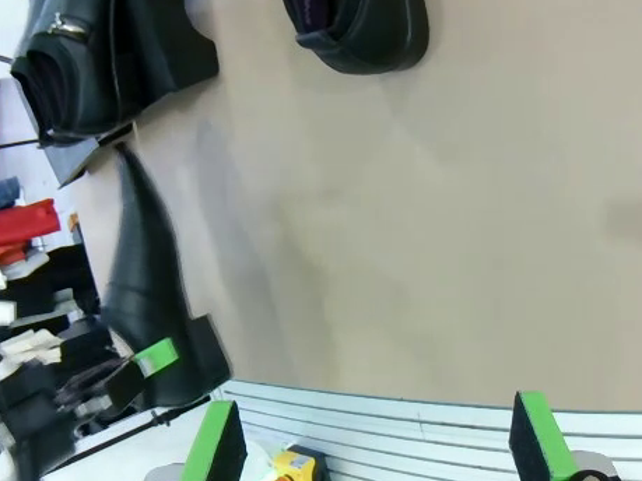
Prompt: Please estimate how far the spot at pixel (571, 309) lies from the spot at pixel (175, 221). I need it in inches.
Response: 20.0 in.

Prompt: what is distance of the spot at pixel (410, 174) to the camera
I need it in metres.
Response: 0.398 m.

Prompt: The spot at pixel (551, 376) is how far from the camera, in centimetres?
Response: 34.8 cm.

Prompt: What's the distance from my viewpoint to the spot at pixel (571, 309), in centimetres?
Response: 32.8 cm.

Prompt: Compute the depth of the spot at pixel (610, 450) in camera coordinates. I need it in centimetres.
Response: 44.8 cm.

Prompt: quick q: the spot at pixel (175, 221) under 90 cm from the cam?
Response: Yep.

